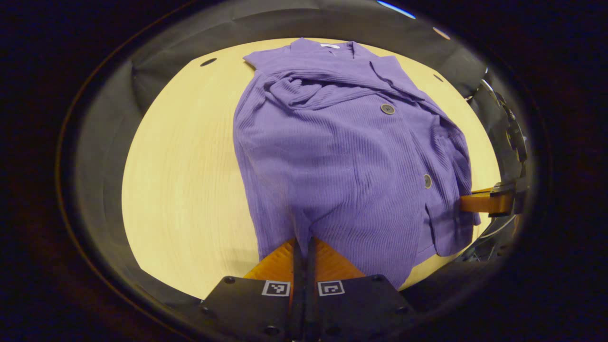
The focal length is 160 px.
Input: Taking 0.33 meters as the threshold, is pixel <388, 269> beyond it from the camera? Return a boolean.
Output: False
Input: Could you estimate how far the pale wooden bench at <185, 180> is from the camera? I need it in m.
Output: About 0.177 meters from the camera.
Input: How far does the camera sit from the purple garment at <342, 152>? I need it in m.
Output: 0.173 meters or so.
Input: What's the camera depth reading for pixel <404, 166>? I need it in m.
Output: It's about 0.166 meters away.
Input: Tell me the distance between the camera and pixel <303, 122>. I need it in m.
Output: The depth is 0.186 meters.
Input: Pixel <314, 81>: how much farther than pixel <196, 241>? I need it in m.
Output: Approximately 0.051 meters.
